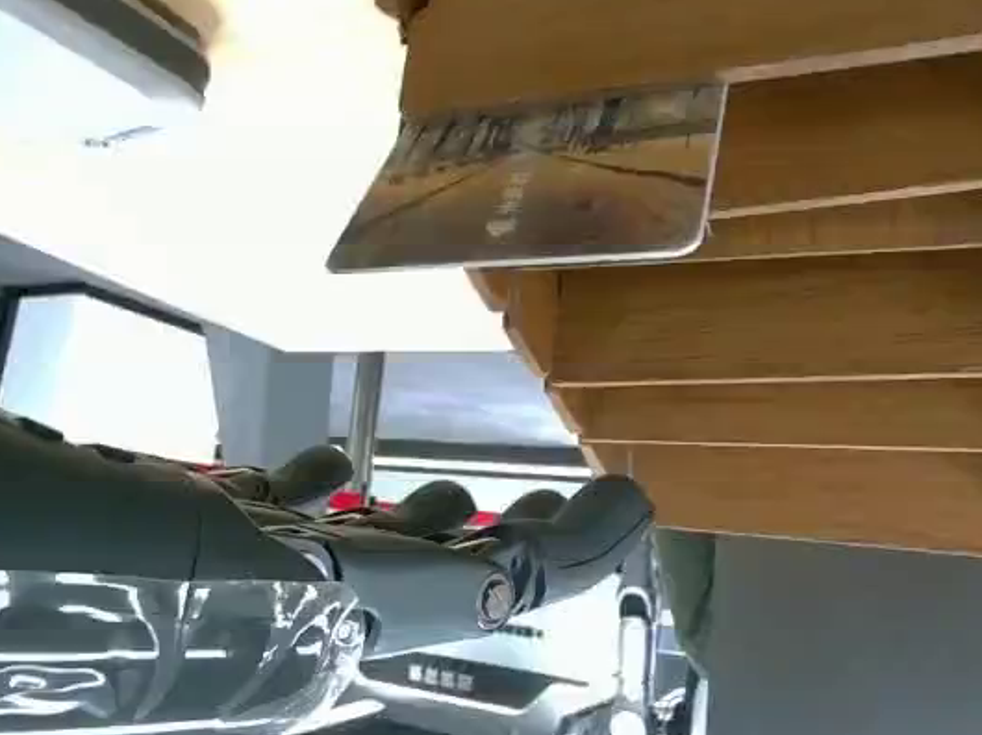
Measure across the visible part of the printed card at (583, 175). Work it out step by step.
True span ≈ 5.3 cm
Opposite edges: (370, 187), (711, 169)
Span in pixels = √((711 − 370)² + (187 − 169)²) = 341 px
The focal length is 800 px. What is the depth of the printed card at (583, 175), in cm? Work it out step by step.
Depth = focal length × true span / span in pixels = 800 × 5.3 / 341 = 12.4 cm
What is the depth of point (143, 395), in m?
3.61
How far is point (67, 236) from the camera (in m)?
0.49
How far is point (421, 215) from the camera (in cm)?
12.1
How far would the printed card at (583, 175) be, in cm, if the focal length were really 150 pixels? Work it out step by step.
Depth = focal length × true span / span in pixels = 150 × 5.3 / 341 = 2.3 cm
